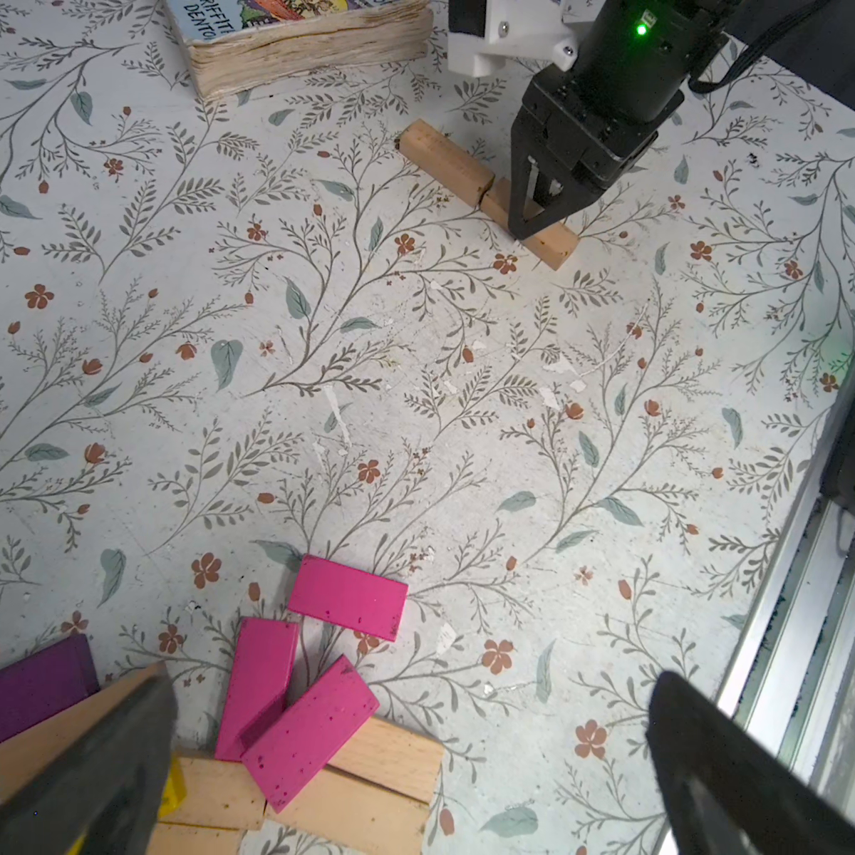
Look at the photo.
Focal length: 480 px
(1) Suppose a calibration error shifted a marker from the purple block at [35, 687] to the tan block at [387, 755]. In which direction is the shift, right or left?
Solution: right
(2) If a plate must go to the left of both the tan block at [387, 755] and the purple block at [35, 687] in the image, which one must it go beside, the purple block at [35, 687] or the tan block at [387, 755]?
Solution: the purple block
